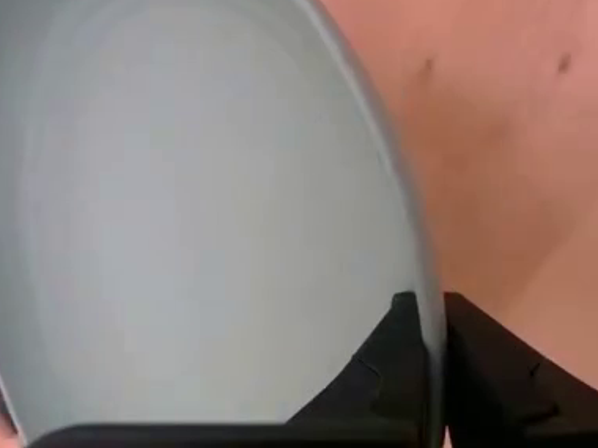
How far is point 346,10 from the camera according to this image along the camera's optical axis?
0.707 ft

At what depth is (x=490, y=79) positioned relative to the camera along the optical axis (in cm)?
18.6

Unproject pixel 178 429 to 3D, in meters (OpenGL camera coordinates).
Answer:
(-0.008, -0.014, -0.036)

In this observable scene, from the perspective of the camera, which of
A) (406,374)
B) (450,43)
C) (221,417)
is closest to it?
(406,374)

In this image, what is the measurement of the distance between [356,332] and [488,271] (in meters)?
0.101

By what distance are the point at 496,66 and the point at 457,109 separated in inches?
0.84

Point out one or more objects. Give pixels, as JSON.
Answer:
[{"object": "pale green round plastic plate", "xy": [172, 198]}]

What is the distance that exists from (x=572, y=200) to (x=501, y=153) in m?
0.032

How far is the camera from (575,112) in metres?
0.171

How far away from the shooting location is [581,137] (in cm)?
17.0

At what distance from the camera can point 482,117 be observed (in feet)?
0.619

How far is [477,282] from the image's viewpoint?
0.194m

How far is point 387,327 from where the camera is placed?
0.085 metres

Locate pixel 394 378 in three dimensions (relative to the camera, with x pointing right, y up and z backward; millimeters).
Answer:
(13, -21, -66)

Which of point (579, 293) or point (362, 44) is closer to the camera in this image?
point (579, 293)

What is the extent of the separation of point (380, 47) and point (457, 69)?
3.5 centimetres

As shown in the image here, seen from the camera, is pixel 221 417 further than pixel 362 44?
No

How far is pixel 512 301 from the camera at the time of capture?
18.7 centimetres
